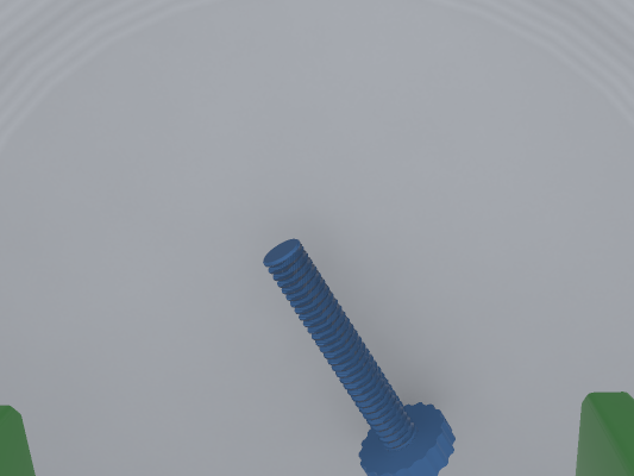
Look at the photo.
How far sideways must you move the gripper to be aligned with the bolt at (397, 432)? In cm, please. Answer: Should be 1.5 centimetres to the right.
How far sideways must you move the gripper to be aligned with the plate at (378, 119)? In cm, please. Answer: Should be 1.0 centimetres to the right.
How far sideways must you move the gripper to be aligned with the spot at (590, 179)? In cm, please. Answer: Should be 5.0 centimetres to the right.
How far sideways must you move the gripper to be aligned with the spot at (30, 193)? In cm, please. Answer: Should be 5.5 centimetres to the left.
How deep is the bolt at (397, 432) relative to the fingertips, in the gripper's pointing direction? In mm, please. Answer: Something like 45 millimetres.
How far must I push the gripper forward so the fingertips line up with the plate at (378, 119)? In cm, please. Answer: The plate at (378, 119): 5.7 centimetres.
